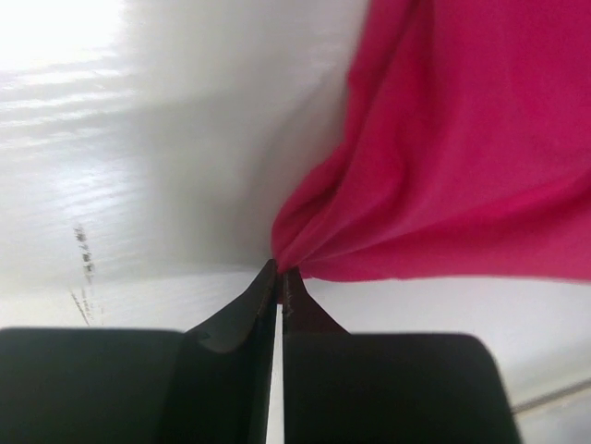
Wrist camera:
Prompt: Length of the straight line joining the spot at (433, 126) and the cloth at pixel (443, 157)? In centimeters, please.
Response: 1.2 centimeters

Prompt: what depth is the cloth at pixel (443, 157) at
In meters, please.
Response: 0.128 meters

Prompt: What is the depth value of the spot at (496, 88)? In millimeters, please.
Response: 121 millimeters

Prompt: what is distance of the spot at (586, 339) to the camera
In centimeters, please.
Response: 29.7 centimeters

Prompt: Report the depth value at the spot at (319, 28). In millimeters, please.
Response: 103 millimeters

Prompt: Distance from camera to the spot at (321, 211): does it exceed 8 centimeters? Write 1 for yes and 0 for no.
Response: 1

